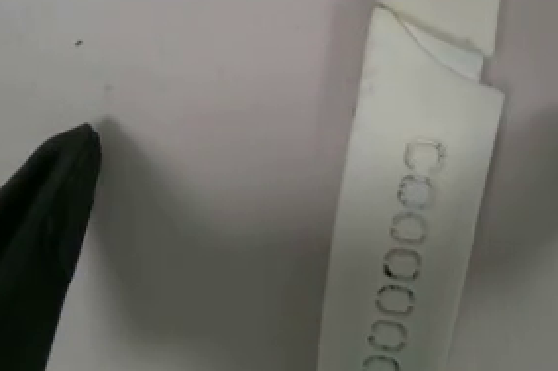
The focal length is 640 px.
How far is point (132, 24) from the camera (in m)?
0.116
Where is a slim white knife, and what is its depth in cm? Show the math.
Location: (429, 110)
Opposite edges: (348, 145), (486, 170)
Span in the image = sqrt((486 - 348)^2 + (170 - 145)^2) = 140 px
True span: about 2.5 cm
Distance = focal length * true span / span in the image = 640 * 2.5 / 140 = 11.4 cm
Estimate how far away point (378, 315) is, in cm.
11.8
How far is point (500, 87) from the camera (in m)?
0.118
